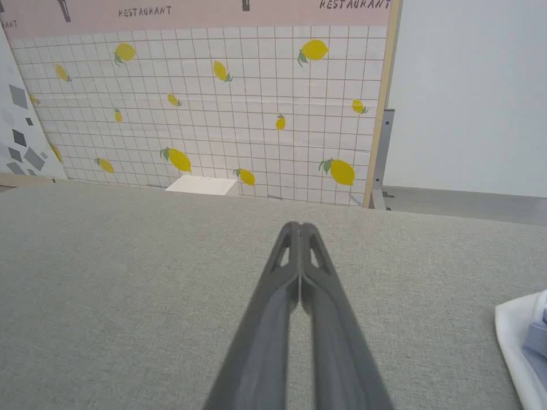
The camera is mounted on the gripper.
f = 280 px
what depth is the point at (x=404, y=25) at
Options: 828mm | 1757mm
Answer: 828mm
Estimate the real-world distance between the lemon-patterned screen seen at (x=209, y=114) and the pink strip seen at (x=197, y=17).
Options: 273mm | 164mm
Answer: 273mm
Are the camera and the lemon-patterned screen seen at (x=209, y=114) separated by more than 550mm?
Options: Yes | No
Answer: Yes
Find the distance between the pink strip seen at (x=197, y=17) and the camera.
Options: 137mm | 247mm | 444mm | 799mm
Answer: 799mm
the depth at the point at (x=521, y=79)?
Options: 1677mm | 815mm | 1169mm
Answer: 815mm
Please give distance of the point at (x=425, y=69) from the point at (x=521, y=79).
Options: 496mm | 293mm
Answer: 293mm
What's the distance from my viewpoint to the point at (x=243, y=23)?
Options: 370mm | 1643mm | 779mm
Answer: 779mm
